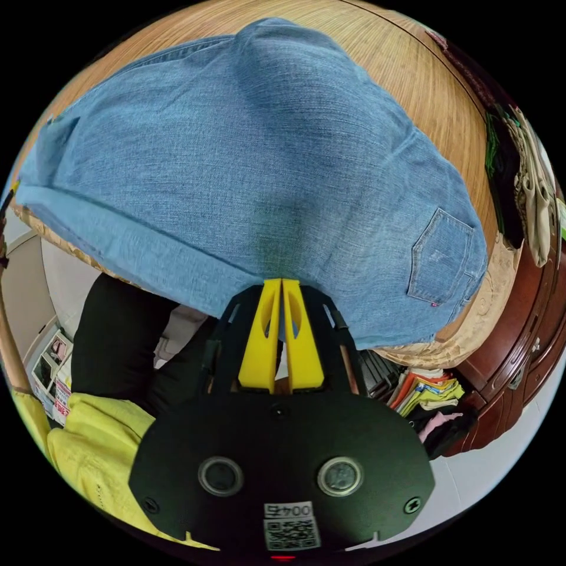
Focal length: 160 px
Guess how far the spot at <280, 427> is from the lens. Give it in millimeters.
=> 41
Using depth, how far is the spot at <280, 427> from the spot at <240, 414>, in millimeters?
=> 13
How far does the spot at <201, 405> lie from the point of view of this shot, in millimeters?
=> 44
From this vantage point, how far off is the spot at <319, 402>, in millimeters?
=> 47
Checking: how far is the spot at <338, 397> from my camera right now, in millimeters?
=> 48
